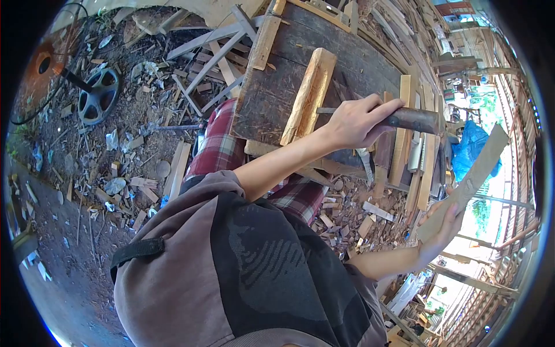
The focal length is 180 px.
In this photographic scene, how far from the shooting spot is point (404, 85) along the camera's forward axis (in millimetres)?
452

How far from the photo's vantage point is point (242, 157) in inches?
20.15

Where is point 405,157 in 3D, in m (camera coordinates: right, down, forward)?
(0.440, -0.067, 0.481)

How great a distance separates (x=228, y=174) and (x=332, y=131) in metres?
0.197

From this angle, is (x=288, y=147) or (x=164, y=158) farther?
(x=164, y=158)

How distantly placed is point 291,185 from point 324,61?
42.4 centimetres

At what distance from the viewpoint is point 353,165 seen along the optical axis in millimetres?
448

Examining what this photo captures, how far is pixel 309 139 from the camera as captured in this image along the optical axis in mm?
305

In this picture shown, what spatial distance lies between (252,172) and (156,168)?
0.832m

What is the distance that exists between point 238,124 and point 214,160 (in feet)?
0.560

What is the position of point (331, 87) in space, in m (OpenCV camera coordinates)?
(0.139, -0.222, 0.383)

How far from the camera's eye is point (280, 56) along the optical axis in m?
0.328

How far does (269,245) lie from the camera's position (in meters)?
0.203

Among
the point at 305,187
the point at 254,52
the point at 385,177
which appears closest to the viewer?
the point at 254,52

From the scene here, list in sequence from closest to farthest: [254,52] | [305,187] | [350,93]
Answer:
[254,52], [350,93], [305,187]

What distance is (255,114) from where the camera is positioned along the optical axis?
1.116ft

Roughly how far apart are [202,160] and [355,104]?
39.8 cm

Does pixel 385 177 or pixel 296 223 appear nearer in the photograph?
pixel 296 223

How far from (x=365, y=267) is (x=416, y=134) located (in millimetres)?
526

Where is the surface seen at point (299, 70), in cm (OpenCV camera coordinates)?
(5.4, -24.1, 34.7)

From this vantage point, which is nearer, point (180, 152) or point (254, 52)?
point (254, 52)

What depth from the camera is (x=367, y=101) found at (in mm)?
218

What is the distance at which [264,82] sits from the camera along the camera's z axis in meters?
0.331
